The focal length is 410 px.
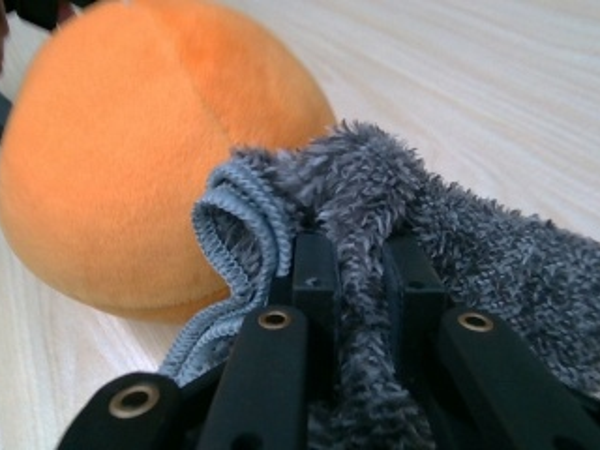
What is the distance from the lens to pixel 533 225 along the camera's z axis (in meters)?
0.101

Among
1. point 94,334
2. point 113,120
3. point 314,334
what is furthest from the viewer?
point 94,334

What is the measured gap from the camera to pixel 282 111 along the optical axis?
0.131 metres

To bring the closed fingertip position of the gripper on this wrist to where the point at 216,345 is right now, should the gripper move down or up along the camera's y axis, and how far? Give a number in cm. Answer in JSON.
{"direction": "down", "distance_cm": 2.0}

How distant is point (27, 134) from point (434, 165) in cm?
16.5

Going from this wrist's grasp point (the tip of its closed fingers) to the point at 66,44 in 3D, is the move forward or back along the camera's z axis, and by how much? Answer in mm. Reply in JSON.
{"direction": "forward", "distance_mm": 23}

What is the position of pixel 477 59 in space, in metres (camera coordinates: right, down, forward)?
(0.107, -0.100, 0.241)

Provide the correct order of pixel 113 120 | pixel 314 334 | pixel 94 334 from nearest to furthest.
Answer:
pixel 314 334, pixel 113 120, pixel 94 334

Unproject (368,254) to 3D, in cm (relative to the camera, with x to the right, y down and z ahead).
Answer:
(1.5, 0.6, 8.9)

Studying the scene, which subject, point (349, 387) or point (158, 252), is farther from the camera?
point (158, 252)

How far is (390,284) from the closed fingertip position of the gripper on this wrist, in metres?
0.034

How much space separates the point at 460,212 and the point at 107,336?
150mm

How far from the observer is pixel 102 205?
0.123m

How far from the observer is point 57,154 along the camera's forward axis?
125 millimetres

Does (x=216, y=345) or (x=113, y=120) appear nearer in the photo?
(x=216, y=345)

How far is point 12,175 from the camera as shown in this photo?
131 mm

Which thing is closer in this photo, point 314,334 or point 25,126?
point 314,334

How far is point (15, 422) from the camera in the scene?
0.157 m

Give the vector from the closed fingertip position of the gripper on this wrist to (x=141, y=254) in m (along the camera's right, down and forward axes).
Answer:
(-0.061, 0.002, 0.015)

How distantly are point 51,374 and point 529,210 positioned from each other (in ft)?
0.686

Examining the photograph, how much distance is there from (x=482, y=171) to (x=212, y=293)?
0.449ft

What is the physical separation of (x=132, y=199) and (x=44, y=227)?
0.102 feet

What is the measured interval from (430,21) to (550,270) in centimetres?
23.8

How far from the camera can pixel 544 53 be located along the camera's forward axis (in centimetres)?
23.3

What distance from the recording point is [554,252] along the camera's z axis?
0.320 ft

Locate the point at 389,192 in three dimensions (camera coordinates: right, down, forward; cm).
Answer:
(2.0, -0.8, 9.3)

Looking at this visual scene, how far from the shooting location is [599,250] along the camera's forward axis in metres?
0.100
